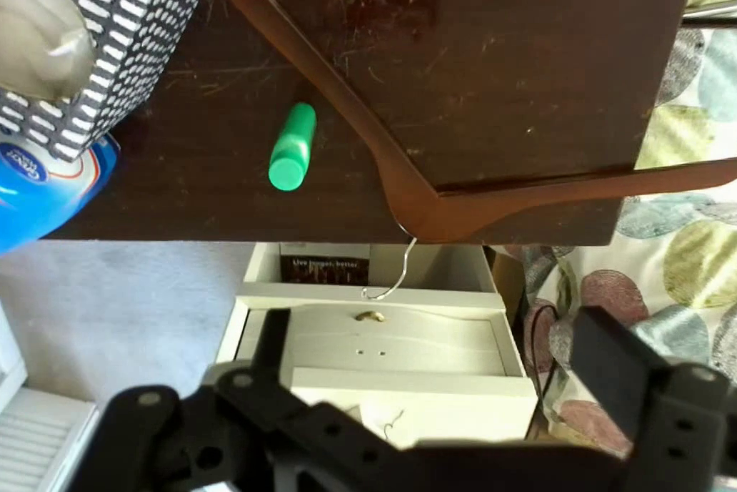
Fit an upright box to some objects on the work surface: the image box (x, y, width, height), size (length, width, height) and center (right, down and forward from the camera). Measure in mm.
1. green plastic bottle: [269, 103, 47, 88]; [23, 23, 103]; [-51, -75, 367] mm

